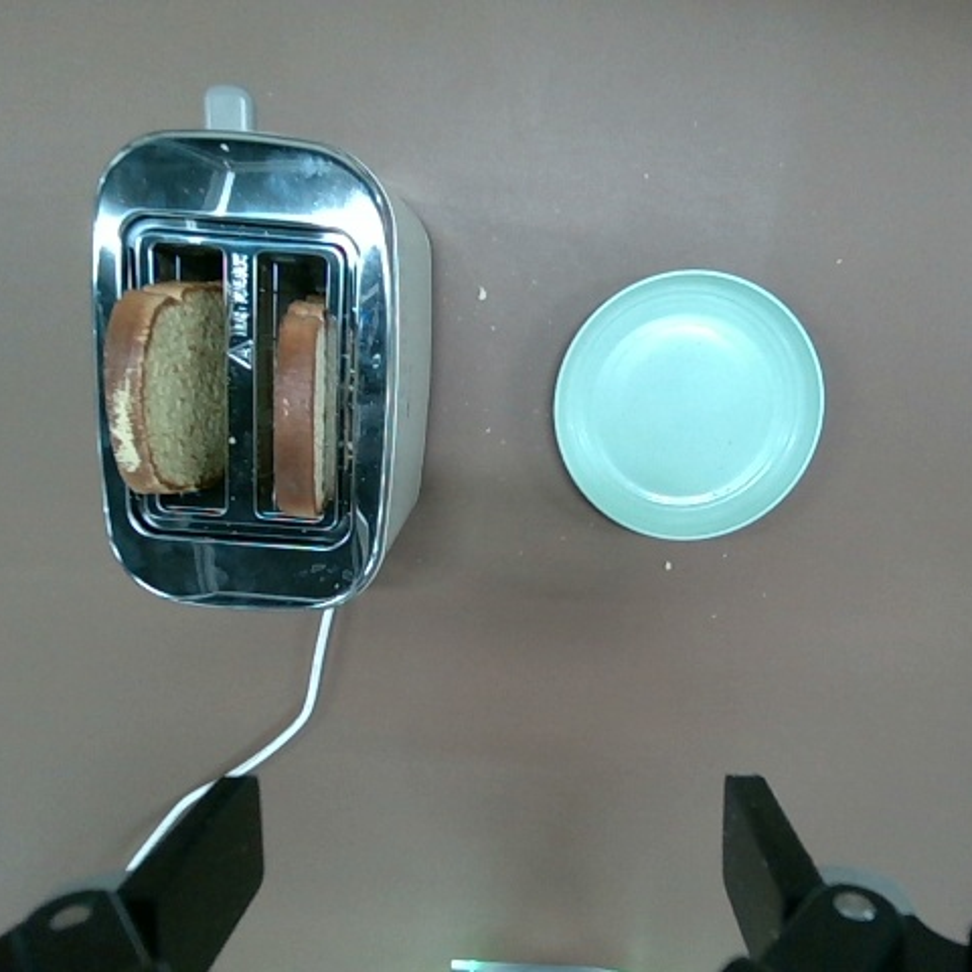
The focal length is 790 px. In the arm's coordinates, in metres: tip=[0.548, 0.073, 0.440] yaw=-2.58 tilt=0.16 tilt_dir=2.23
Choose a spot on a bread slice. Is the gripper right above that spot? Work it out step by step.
Bread slice: pixel (167, 333)
Spot straight below the gripper: (522, 432)
Gap right in the picture ≈ -0.165 m
Gap up in the picture ≈ 0.087 m
Picture right, in the arm's axes = (cos(yaw), sin(yaw)) = (cos(-2.58), sin(-2.58)) = (-0.846, -0.533)
Picture up, in the arm's axes = (-sin(yaw), cos(yaw)) = (0.533, -0.846)
Move = gap right × picture right + gap up × picture up = -0.165 × (-0.846, -0.533) + 0.087 × (0.533, -0.846) = (0.186, 0.014) m
Target = tip + move = (0.548, 0.073) + (0.186, 0.014) = (0.734, 0.087) m
Distance to move = √(0.186² + 0.014²) = 0.187 m
Lined up (within 0.02 m)? 0.187 ≥ 0.02, so no
